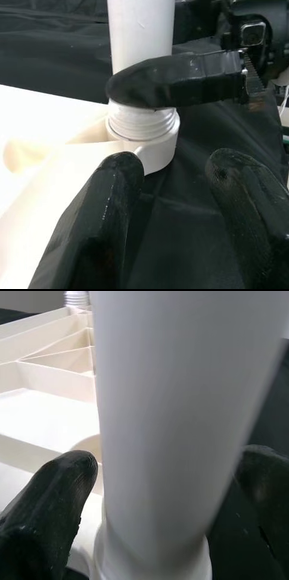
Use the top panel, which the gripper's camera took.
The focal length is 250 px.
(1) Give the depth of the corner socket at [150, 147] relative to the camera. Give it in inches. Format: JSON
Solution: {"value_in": 7.8}
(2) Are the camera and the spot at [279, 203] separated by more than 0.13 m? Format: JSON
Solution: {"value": false}
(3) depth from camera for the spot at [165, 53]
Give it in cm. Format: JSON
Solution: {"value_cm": 15.6}
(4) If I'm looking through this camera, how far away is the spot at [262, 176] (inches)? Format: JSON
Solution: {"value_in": 2.7}
